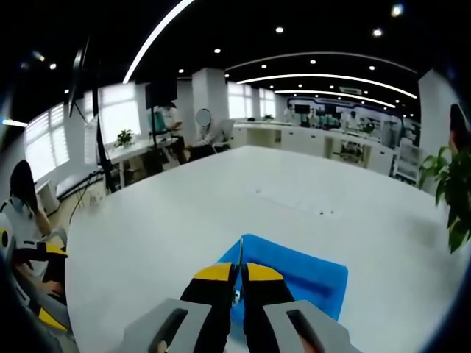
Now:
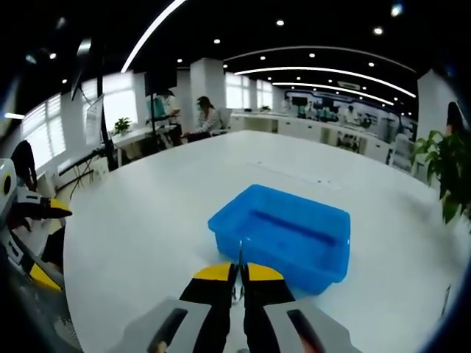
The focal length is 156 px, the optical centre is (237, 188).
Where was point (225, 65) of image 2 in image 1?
[227, 75]
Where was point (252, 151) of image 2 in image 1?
[253, 175]
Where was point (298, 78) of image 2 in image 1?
[300, 85]
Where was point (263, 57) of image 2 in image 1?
[264, 66]
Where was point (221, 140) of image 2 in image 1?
[222, 160]
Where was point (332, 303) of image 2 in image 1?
hidden
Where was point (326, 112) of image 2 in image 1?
[329, 119]
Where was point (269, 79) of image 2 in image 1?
[271, 87]
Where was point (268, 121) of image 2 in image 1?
[271, 132]
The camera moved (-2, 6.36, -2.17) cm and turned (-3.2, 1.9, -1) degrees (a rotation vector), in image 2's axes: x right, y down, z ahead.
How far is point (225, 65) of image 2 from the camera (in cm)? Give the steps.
Same point in image 1: (227, 75)
Lens distortion: too large to triangulate
Depth ≈ 371.8 cm
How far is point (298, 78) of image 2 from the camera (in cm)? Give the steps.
Same point in image 1: (300, 85)
Lens distortion: too large to triangulate
Depth ≈ 441.8 cm
